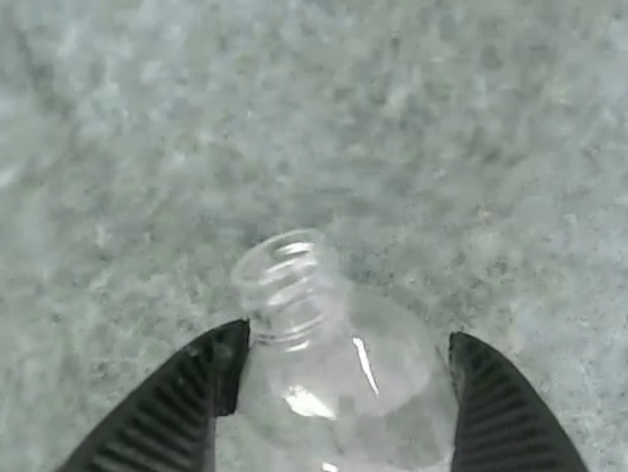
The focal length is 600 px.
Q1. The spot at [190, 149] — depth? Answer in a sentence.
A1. The distance between the lens and the spot at [190, 149] is 12.7cm.

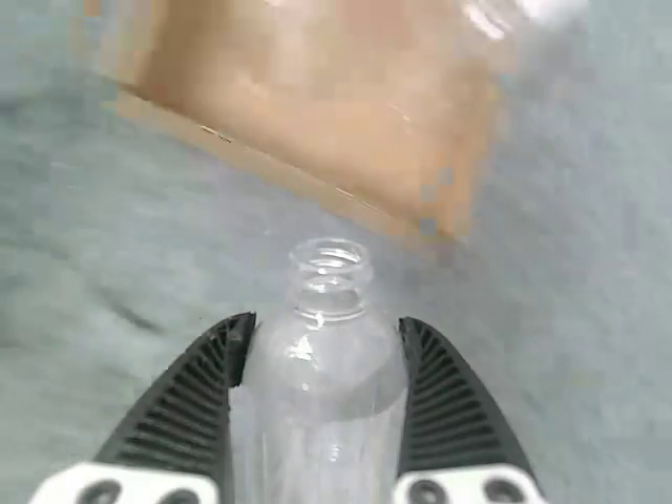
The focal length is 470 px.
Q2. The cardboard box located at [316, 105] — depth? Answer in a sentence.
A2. The distance between the lens and the cardboard box located at [316, 105] is 25.1cm.

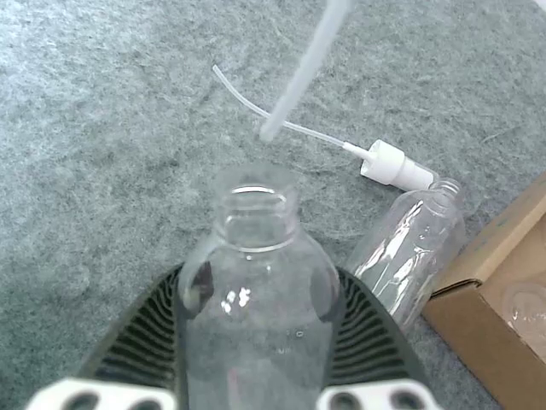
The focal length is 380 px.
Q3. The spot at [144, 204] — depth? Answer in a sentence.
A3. The distance between the lens and the spot at [144, 204] is 19.8cm.

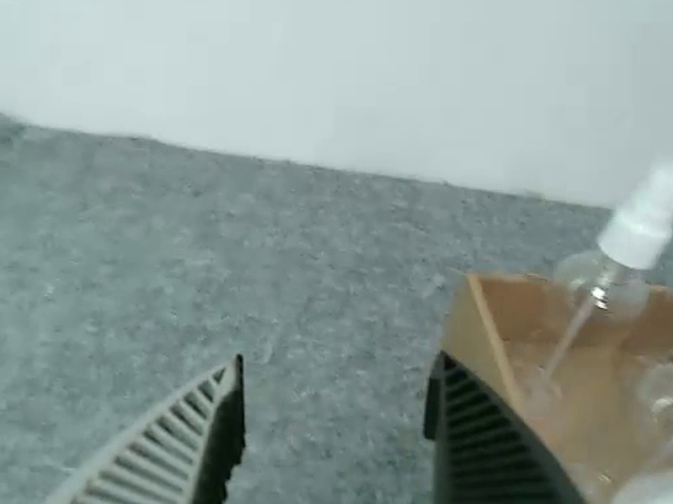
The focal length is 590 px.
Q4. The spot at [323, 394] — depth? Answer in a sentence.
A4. The distance between the lens and the spot at [323, 394] is 30.3cm.

